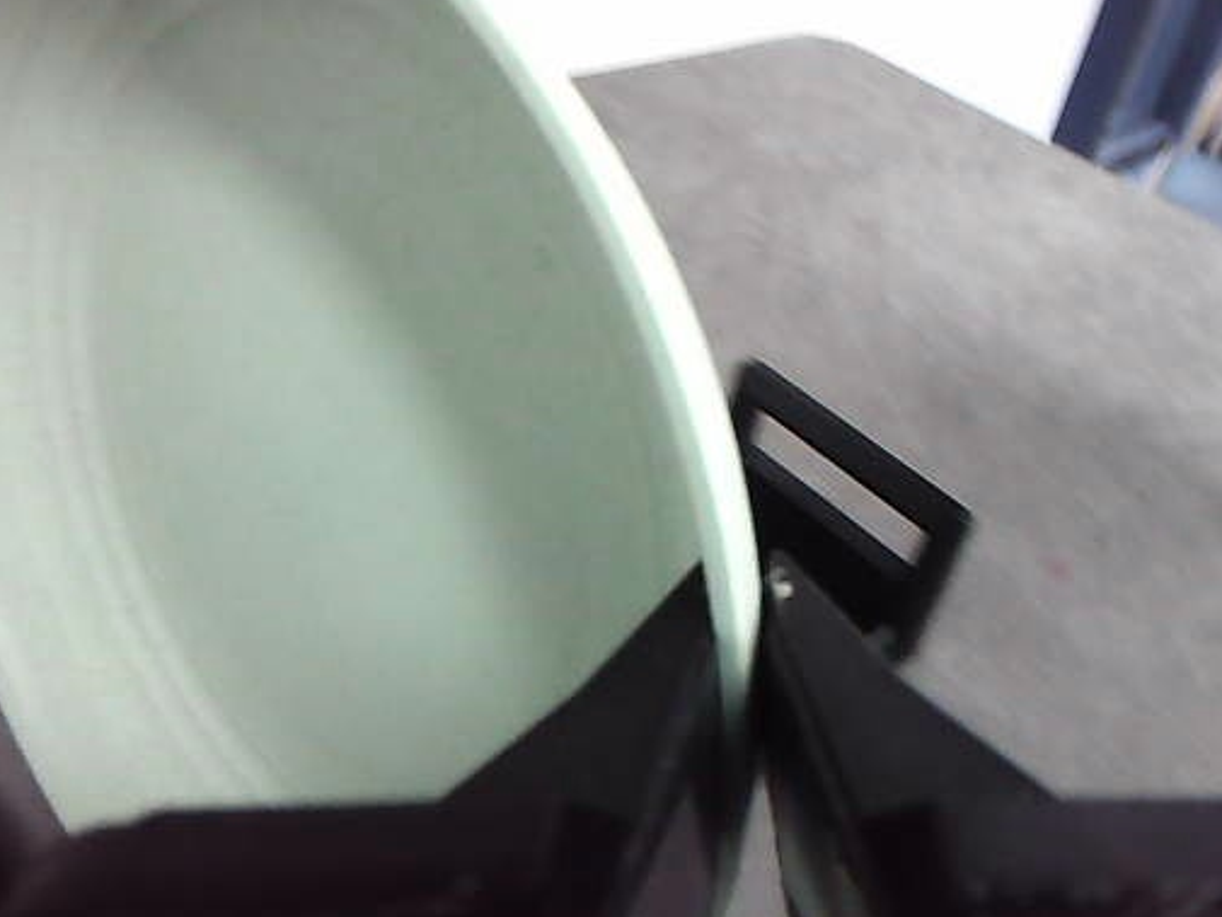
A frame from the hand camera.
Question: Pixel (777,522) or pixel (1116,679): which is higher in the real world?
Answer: pixel (777,522)

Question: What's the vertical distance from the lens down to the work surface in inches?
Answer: 13.7 inches

